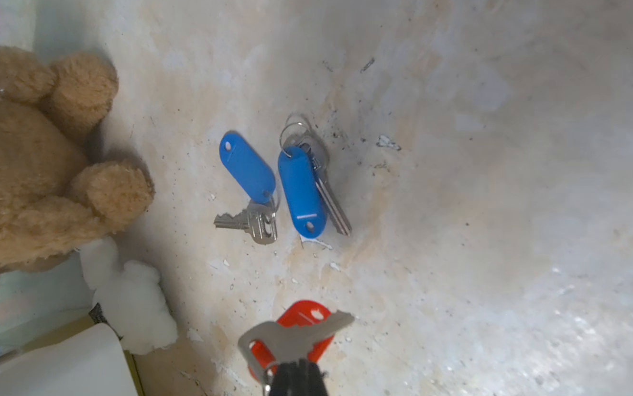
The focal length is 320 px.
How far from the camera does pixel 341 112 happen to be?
0.161m

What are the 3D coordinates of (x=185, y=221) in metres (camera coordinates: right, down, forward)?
(-0.098, 0.016, 0.231)

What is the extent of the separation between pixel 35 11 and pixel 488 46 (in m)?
0.397

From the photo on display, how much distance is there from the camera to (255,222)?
0.196m

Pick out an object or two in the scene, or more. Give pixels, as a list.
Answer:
- red-tagged key (291, 337)

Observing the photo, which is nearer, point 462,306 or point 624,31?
point 624,31

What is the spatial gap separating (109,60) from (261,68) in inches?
6.16

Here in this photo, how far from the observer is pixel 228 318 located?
22.6 centimetres

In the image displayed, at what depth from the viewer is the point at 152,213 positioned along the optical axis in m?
0.249

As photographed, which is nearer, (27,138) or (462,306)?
(462,306)

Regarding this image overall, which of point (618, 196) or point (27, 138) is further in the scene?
point (27, 138)

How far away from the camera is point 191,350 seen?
0.833 feet

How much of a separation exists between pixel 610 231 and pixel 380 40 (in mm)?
110

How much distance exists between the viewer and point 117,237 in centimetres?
28.0

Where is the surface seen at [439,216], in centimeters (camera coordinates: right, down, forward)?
(5.3, 0.7, 14.8)

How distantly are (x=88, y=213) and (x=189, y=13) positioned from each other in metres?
0.143

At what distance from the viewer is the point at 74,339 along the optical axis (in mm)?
159

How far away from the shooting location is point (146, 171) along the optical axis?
0.800ft
